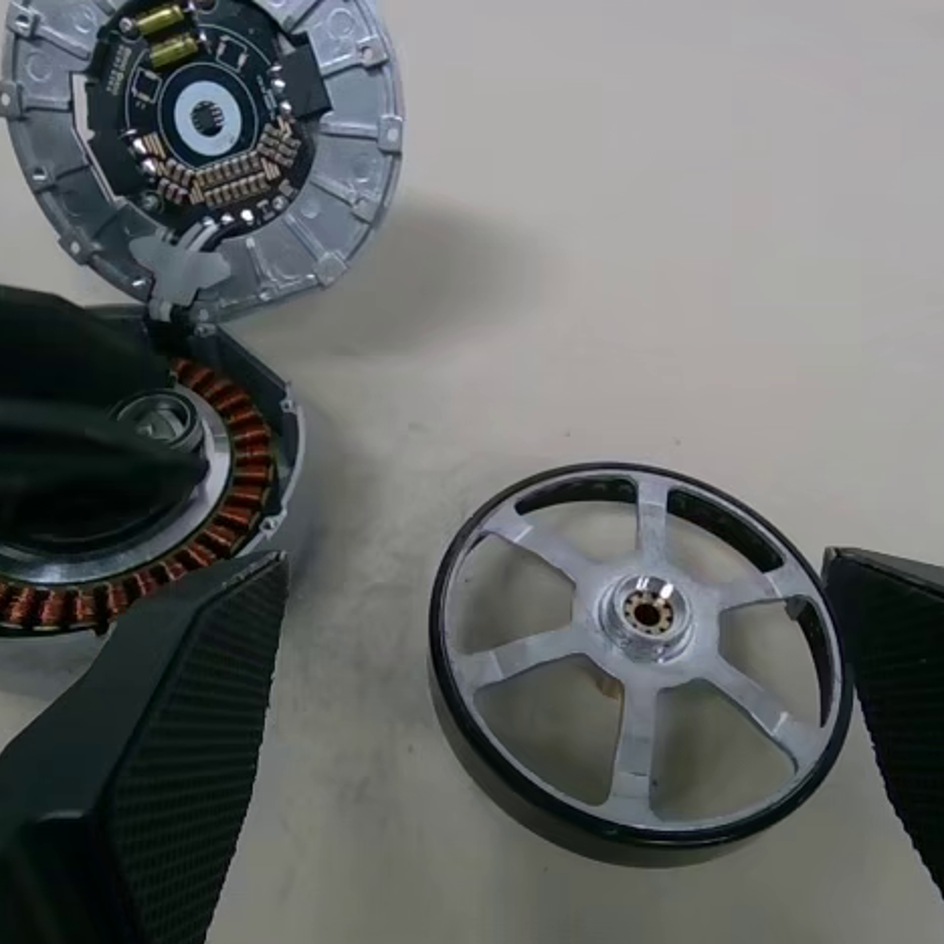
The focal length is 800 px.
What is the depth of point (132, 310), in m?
0.197
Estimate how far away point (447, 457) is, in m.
0.210
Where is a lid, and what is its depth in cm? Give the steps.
Location: (211, 142)
Edges: (21, 161), (399, 161)
Size in the image = 399 − 21 = 378 px
True size ≈ 8.9 cm
Distance = focal length × true size / size in the image = 800 × 8.9 / 378 = 18.8 cm
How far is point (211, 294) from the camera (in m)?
0.195
